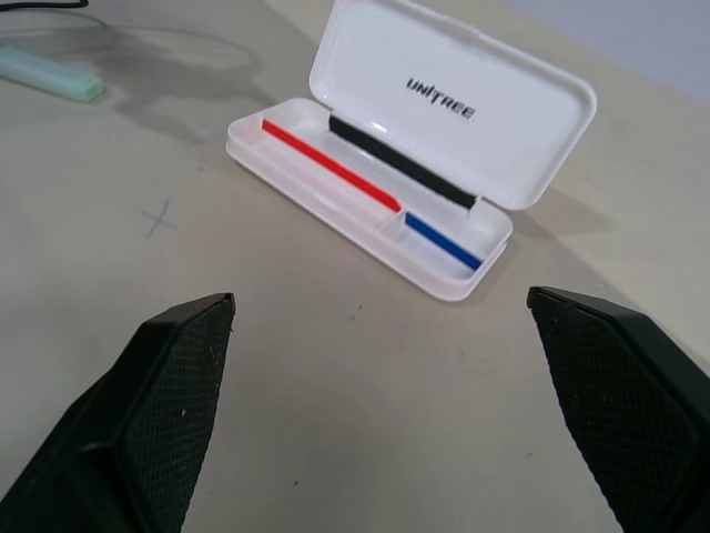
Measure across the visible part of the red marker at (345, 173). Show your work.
True span ≈ 12.0 cm
Edges: (263, 122), (400, 208)
Apparent span = √((400 - 263)² + (208 - 122)²) = 162 px
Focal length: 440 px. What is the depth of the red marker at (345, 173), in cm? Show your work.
Depth = focal length × true span / apparent span = 440 × 12.0 / 162 = 32.6 cm
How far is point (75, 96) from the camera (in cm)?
31.3
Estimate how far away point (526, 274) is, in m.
0.274
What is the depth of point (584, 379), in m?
0.080
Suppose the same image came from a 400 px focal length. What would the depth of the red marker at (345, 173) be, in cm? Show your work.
Depth = focal length × true span / apparent span = 400 × 12.0 / 162 = 29.6 cm
